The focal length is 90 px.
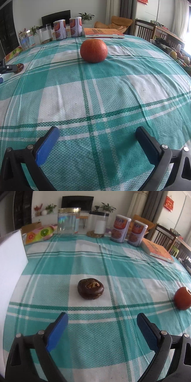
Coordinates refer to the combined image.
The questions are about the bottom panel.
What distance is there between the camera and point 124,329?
0.421ft

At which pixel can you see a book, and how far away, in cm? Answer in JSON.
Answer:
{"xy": [157, 251], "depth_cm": 33.7}

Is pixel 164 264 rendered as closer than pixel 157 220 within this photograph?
Yes

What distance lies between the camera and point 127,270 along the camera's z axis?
0.744 ft

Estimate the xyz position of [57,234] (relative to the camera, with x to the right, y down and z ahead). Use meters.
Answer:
(-0.171, -0.226, 0.322)

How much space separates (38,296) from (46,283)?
0.04 metres

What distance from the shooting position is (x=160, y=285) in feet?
0.70

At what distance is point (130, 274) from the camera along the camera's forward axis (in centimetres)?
21.9

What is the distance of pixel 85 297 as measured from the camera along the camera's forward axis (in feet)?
0.50

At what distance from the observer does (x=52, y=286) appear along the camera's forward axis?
16.2 cm

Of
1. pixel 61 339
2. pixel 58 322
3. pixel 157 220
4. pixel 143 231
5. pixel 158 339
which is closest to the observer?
pixel 158 339

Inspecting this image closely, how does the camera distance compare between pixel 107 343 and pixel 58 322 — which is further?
pixel 107 343

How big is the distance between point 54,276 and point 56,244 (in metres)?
0.16

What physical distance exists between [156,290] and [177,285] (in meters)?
0.15

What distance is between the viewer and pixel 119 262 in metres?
0.25

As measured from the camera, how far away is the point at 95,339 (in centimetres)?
11.4

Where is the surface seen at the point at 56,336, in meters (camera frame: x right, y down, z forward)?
(-0.040, 0.049, 0.074)

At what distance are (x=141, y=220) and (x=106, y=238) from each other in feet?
6.68
